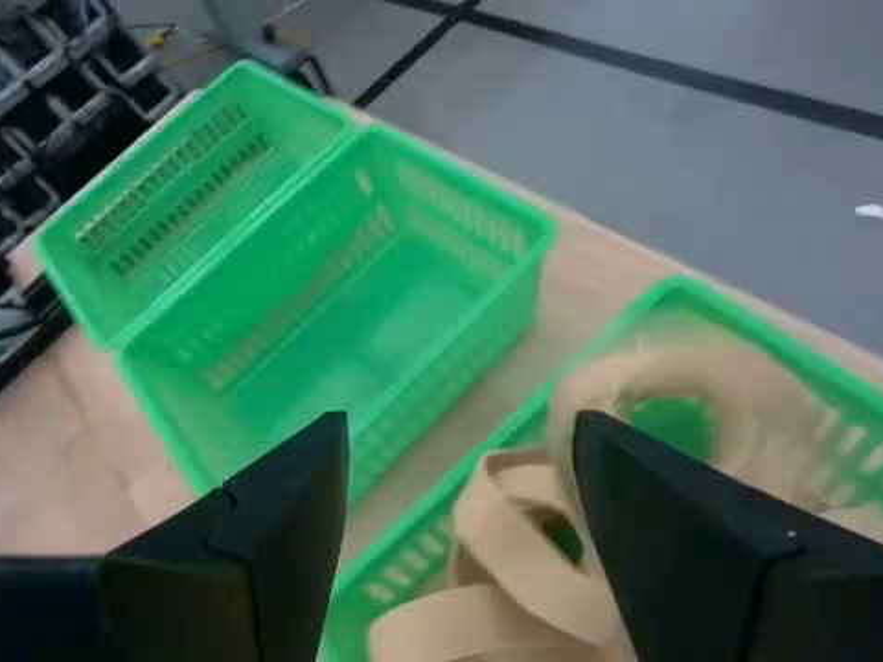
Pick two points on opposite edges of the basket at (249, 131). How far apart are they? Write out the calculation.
Actual size ≈ 15.0 cm
Opposite edges: (64, 299), (296, 87)
Apparent size = √((296 − 64)² + (299 − 87)²) = 314 px
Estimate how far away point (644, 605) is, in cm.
8.0
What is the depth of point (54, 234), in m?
0.304
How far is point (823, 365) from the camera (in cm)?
15.8
